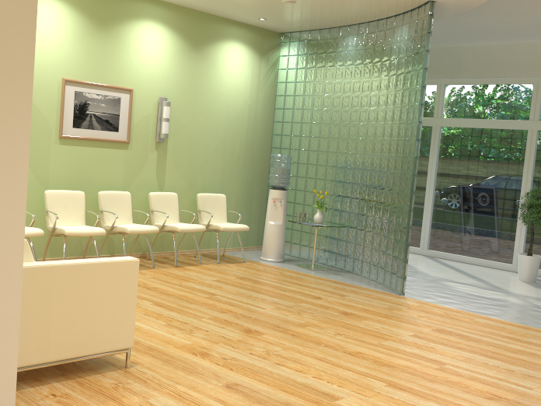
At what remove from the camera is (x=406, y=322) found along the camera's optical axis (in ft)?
21.9

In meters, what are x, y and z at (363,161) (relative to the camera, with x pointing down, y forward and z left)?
(-0.55, 9.19, -1.23)

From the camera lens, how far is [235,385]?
4431 mm

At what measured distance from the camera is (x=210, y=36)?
956 centimetres

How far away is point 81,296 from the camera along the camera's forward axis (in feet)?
13.9

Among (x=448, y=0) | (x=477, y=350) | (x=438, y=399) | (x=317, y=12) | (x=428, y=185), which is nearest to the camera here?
(x=438, y=399)

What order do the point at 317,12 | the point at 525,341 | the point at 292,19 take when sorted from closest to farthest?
the point at 525,341
the point at 317,12
the point at 292,19

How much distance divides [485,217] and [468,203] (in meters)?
0.37

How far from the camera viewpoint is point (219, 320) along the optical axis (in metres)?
6.10

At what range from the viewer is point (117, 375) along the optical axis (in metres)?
4.42

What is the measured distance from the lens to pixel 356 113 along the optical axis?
9375 millimetres

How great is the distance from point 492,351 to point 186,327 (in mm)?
2590

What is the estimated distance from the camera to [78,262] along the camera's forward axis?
4.20m

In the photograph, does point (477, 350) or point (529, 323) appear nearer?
point (477, 350)

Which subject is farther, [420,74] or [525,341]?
[420,74]

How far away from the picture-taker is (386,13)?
28.3ft

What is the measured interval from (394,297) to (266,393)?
381 centimetres

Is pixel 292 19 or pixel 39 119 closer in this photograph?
pixel 39 119

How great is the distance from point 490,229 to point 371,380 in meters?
6.94

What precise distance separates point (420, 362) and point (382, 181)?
12.3 feet

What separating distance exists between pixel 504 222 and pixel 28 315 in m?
8.62

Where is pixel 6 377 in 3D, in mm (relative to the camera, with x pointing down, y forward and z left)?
(889, 3468, 1344)

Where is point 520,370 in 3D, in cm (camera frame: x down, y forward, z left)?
(130, 537, -193)
